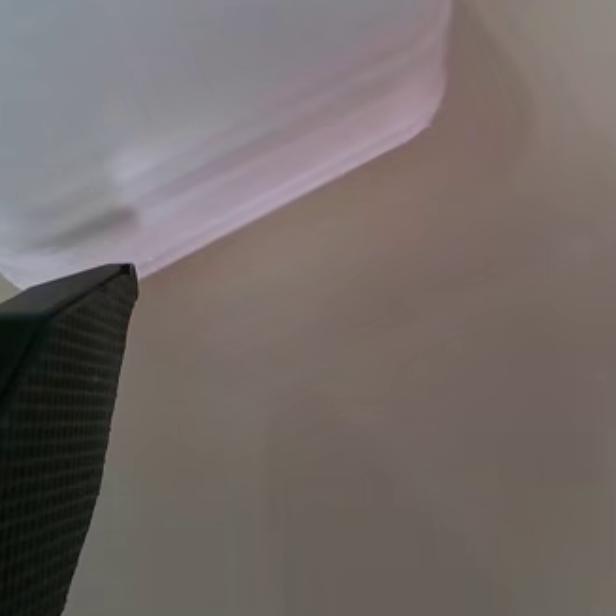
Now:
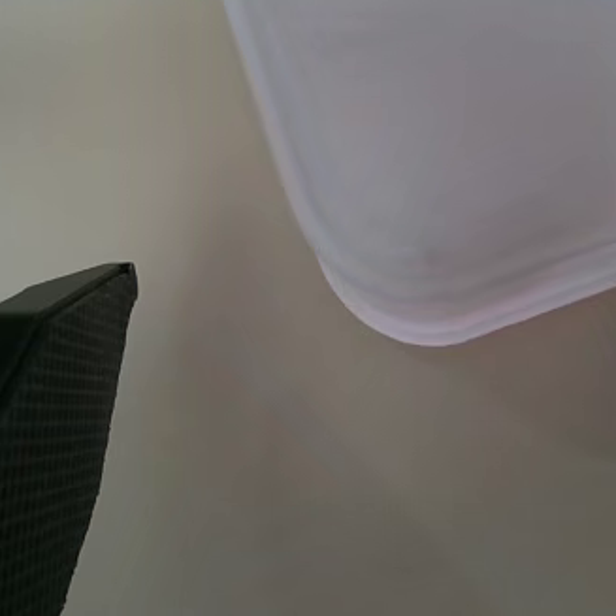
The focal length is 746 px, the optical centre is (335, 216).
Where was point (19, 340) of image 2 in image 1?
on the gripper
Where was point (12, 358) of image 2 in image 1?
on the gripper
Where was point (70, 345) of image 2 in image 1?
on the gripper
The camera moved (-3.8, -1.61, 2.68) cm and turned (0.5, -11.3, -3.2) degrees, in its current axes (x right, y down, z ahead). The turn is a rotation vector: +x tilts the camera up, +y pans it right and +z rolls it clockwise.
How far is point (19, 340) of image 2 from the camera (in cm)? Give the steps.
Match in image 1: it moves with the camera, so can't triangulate
Depth ≈ 6.9 cm
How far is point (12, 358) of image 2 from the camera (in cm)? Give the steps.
Match in image 1: it moves with the camera, so can't triangulate
Depth ≈ 6.7 cm
